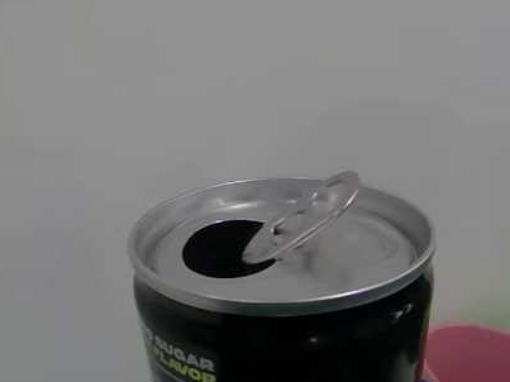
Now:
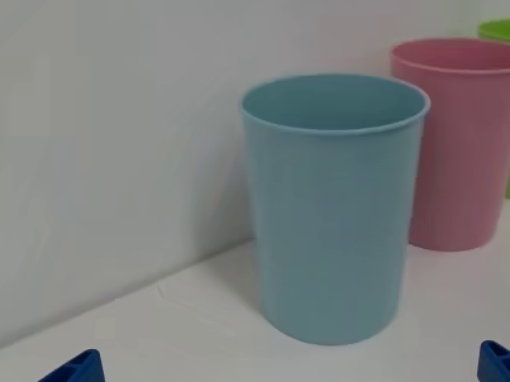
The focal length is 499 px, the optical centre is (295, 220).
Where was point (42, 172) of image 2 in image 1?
out of view
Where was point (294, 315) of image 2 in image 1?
out of view
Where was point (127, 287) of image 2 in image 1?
out of view
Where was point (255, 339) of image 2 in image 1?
out of view
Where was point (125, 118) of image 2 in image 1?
out of view
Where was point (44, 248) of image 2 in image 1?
out of view
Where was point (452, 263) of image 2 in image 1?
out of view
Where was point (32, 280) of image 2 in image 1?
out of view
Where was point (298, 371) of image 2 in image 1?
out of view
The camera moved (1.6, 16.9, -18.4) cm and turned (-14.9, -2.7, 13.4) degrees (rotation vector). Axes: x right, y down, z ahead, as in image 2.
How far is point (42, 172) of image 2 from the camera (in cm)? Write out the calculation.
Same point in image 1: out of view, so can't triangulate
Depth by eye ≈ 45.7 cm
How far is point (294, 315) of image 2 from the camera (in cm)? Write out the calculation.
Same point in image 1: out of view, so can't triangulate
Depth by eye ≈ 47.6 cm
